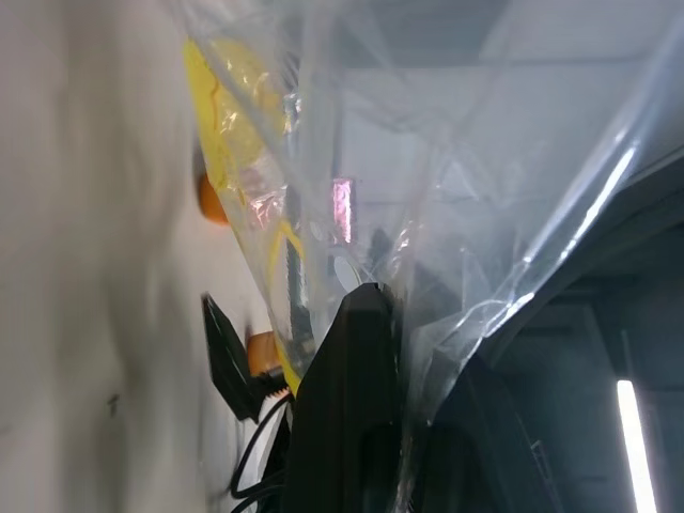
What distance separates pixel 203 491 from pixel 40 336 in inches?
5.93

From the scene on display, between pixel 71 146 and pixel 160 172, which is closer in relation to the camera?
pixel 71 146

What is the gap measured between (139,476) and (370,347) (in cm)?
12.7

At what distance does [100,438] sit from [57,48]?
0.369 feet

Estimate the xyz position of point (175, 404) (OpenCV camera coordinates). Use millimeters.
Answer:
(-72, 64, 181)

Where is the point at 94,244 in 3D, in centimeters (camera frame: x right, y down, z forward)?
(-7.6, -0.4, 12.8)

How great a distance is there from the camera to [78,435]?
11.4 cm

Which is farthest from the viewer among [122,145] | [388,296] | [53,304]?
[122,145]

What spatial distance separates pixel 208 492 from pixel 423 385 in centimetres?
21.0

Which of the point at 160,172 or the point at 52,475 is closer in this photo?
the point at 52,475

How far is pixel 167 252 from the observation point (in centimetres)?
17.9

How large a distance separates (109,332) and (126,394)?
0.95 inches

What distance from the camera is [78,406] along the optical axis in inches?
4.52

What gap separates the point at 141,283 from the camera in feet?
0.511

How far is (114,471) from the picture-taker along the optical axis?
13.3 centimetres

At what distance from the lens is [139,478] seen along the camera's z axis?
14.6 centimetres

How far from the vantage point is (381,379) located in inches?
2.47

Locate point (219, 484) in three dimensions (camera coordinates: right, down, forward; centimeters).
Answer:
(-7.2, 13.3, 24.3)

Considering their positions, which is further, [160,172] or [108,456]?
[160,172]

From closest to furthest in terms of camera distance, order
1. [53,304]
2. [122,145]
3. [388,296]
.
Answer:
[388,296] → [53,304] → [122,145]

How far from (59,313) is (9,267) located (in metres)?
0.021

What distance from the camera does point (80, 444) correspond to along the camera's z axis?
11.5 cm

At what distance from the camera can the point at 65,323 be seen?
0.112 meters
